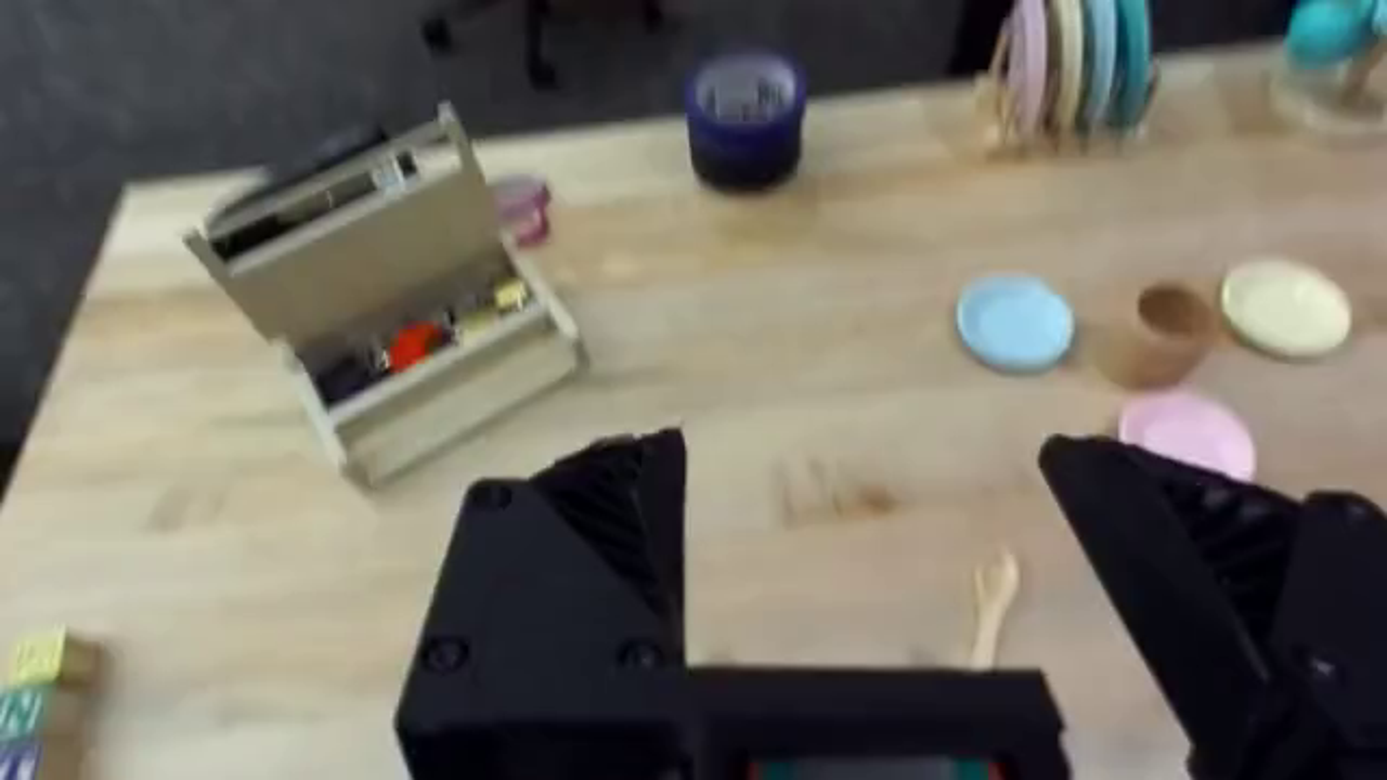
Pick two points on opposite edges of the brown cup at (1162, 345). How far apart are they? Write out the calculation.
True size ≈ 5.6 cm
Endpoints: (1125, 308), (1188, 371)
Size in pixels = √((1188 - 1125)² + (371 - 308)²) = 89 px
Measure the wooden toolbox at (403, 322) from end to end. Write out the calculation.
True size ≈ 20.6 cm
Endpoints: (310, 161), (466, 431)
Size in pixels = √((466 - 310)² + (431 - 161)²) = 312 px
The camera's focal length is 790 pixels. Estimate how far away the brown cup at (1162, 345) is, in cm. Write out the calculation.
Distance from the camera = focal length · true size / size in pixels = 790 · 5.6 / 89 = 49.7 cm
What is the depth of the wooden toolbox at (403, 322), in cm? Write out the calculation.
Distance from the camera = focal length · true size / size in pixels = 790 · 20.6 / 312 = 52.2 cm
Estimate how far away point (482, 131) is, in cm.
203.1
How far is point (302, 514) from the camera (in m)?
0.544
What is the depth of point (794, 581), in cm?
49.0
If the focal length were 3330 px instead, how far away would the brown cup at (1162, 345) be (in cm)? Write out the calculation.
Distance from the camera = focal length · true size / size in pixels = 3330 · 5.6 / 89 = 209.5 cm
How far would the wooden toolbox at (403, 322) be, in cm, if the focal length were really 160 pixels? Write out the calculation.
Distance from the camera = focal length · true size / size in pixels = 160 · 20.6 / 312 = 10.6 cm
